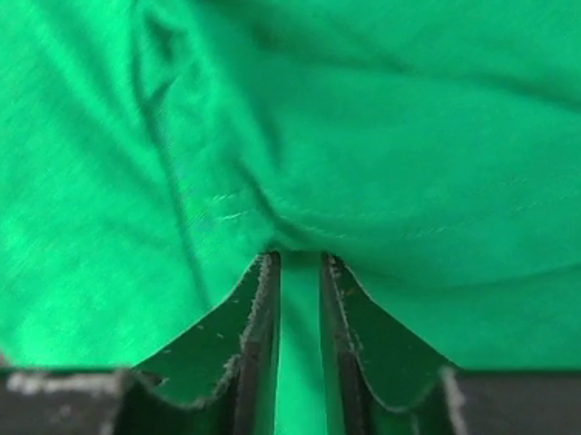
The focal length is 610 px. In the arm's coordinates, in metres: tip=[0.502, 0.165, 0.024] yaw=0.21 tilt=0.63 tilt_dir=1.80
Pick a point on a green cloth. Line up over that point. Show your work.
Green cloth: at (469, 54)
Going straight down, the gripper lands at: (298, 259)
Offset right in the image ≈ 0.040 m
Offset up in the image ≈ 0.051 m
Image right, in the arm's axes = (cos(yaw), sin(yaw)) = (cos(0.21), sin(0.21)) = (0.978, 0.208)
Image up, in the arm's axes = (-sin(yaw), cos(yaw)) = (-0.208, 0.978)
Move = offset right × image right + offset up × image up = 0.040 × (0.978, 0.208) + 0.051 × (-0.208, 0.978) = (0.029, 0.058) m
Target = tip + move = (0.502, 0.165) + (0.029, 0.058) = (0.531, 0.223) m
Distance to move = √(0.029² + 0.058²) = 0.065 m
Lined up before moving (within 0.02 m)? 0.065 ≥ 0.02, so no
